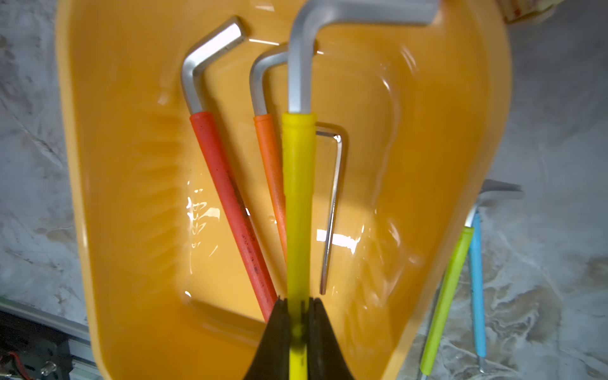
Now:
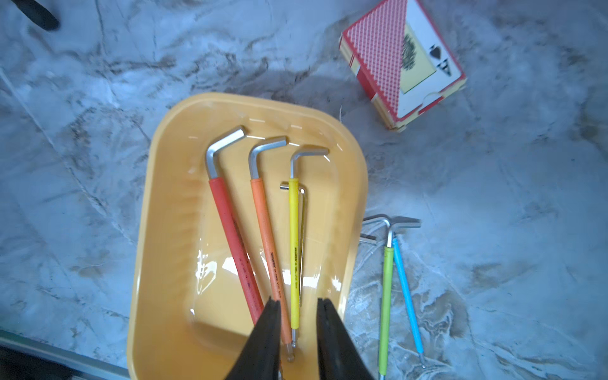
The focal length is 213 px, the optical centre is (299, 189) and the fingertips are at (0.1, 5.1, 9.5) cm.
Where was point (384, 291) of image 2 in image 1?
[445, 283]
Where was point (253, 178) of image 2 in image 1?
[258, 114]
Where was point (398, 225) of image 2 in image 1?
[487, 196]
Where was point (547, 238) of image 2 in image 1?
out of view
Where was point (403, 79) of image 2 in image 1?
out of view
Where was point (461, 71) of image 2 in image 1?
out of view
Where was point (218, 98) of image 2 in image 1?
out of view
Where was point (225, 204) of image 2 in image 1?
[217, 155]
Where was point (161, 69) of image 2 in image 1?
out of view
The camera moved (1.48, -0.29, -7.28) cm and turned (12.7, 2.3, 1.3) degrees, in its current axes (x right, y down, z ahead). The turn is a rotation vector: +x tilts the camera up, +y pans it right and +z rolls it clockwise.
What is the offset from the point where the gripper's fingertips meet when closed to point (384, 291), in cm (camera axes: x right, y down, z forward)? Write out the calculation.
Same point in image 1: (445, 283)
Lens distortion: small
Corrected for the turn = (445, 283) rotated by (-12.7, -2.3, -1.3) degrees = (454, 339)
Shift in x = 454 − 384 = 70 px
Pixels from centre = 454 − 299 = 155 px
Depth = (focal length × move right − pixels from centre × move ahead) / shift = (213 × 1.48 − 155 × (-7.28)) / 70 = (315.24 − (-1128.4)) / 70 = 1443.64 / 70 = 20.6 cm
Right of the camera ≈ 8.2 cm
Down from the camera ≈ 9.2 cm
From the fingertips = (right, down, depth) − fingertips = (8.2, 9.2, 20.6) − (0.1, 5.1, 9.5) = (8.1, 4.1, 11.1) cm
Would closing now pinch that exact spot? no
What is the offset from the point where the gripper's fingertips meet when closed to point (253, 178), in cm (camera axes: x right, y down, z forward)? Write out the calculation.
Same point in image 1: (258, 114)
Lens distortion: small, but non-square pixels can throw off triangulation
Depth by eye ≈ 21.2 cm
Right of the camera = (x − centre x) × depth / focal length = (253 − 299) × 21.2 / 213 = -4.6 cm
Down from the camera = (y − centre y) × depth / focal length = (178 − 189) × 21.2 / 213 = -1.1 cm
From the fingertips = (right, down, depth) − fingertips = (-4.6, -1.1, 21.2) − (0.1, 5.1, 9.5) = (-4.7, -6.2, 11.7) cm
Would closing now pinch that exact spot? no
